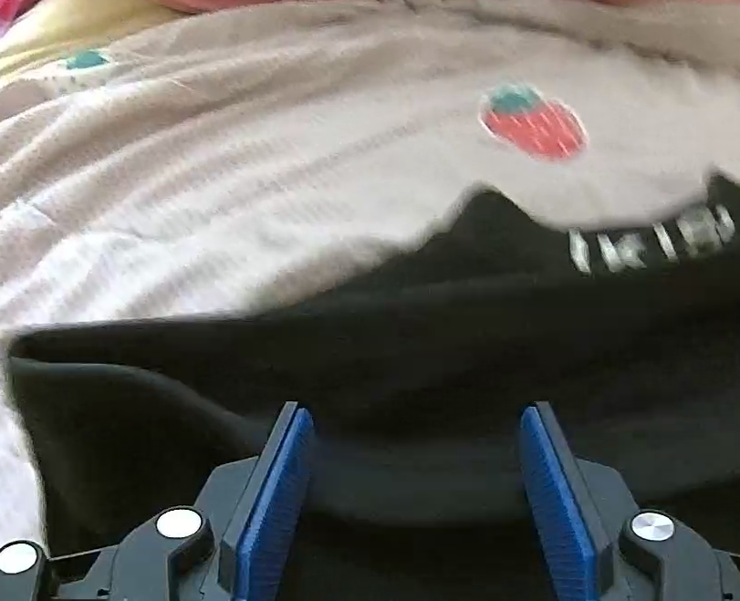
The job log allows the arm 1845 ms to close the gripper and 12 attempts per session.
Question: From the camera, how far is the spot at (48, 37)?
Answer: About 455 millimeters

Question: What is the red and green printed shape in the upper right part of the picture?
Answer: A strawberry

Question: Is the camera more than 200 millimeters away from the strawberry-print bedsheet at (232, 159)? (Y/N)
Answer: Y

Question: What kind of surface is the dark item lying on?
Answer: A pale, fruit-patterned fabric

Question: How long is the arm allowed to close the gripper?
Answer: The arm is allowed 1845 ms to close the gripper.

Question: Of the spot at (389, 500) and the spot at (201, 360), which one is farther from the camera?
Answer: The spot at (201, 360)

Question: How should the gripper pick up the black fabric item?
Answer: Pinch a fold and lift gently

Question: Next, the distance between the strawberry-print bedsheet at (232, 159) and the spot at (201, 360).
Answer: About 155 millimeters

